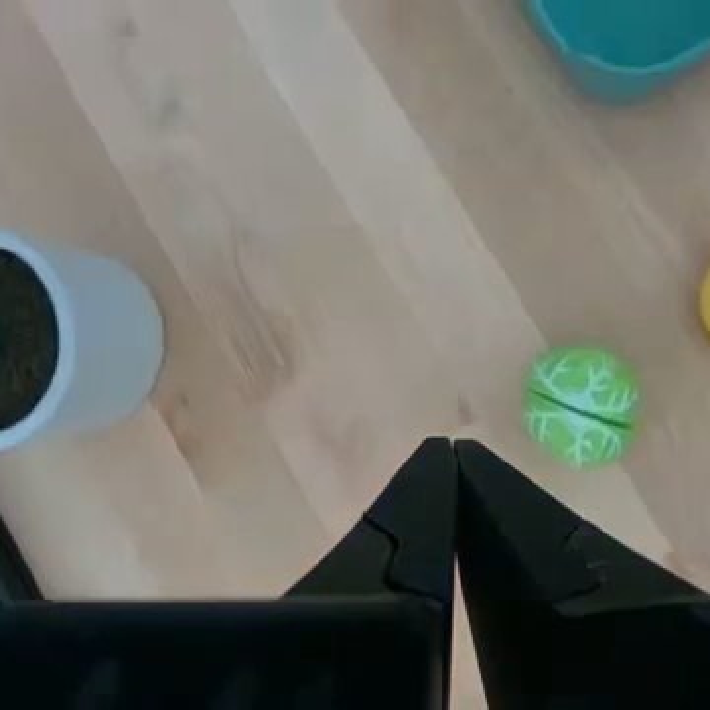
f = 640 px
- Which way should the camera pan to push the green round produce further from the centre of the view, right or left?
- left
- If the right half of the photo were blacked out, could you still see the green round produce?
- no
